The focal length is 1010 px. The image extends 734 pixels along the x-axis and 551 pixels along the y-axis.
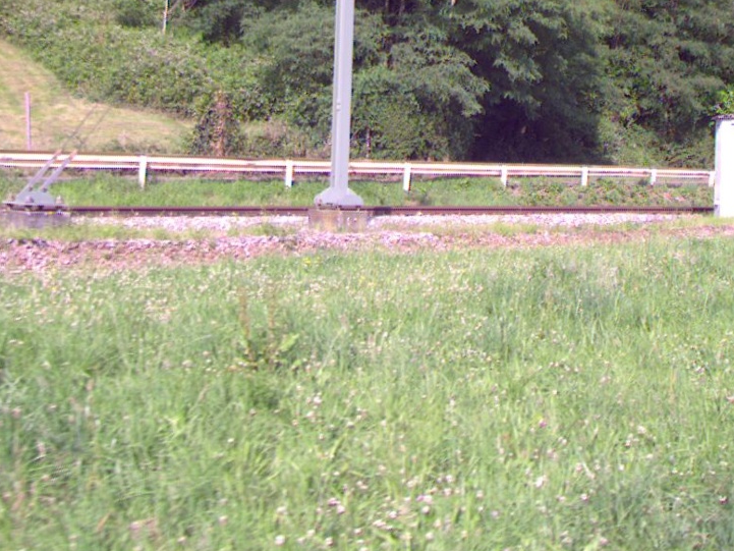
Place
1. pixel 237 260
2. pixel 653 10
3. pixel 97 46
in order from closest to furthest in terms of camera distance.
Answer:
pixel 237 260
pixel 97 46
pixel 653 10

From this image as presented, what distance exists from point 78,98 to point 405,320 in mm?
27641

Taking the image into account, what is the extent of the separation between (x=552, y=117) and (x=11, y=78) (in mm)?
21018

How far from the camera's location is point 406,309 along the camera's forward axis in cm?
823

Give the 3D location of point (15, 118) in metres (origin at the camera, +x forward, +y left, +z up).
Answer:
(29.86, 10.48, 4.50)

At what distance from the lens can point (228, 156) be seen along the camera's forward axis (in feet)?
76.3

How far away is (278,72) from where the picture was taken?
37771 millimetres

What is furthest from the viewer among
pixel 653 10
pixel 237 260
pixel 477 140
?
pixel 653 10

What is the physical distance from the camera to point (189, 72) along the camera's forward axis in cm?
3382

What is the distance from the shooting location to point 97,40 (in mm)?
35897

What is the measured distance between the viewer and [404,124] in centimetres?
3191

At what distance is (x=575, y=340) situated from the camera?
7.49 metres

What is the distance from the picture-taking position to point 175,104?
3354 centimetres

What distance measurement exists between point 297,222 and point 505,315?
271 inches

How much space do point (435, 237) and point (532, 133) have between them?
26.0 m

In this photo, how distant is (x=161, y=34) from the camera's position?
121 feet

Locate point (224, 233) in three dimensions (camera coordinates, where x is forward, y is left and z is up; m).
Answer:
(13.90, 1.96, 0.56)

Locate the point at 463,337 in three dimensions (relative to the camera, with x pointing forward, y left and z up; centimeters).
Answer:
(754, -72, -44)

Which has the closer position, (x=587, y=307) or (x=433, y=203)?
(x=587, y=307)

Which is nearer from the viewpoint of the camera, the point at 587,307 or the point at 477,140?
the point at 587,307

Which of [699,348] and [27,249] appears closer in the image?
[699,348]

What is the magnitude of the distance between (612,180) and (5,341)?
29727 mm

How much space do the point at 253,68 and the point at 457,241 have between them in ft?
85.0
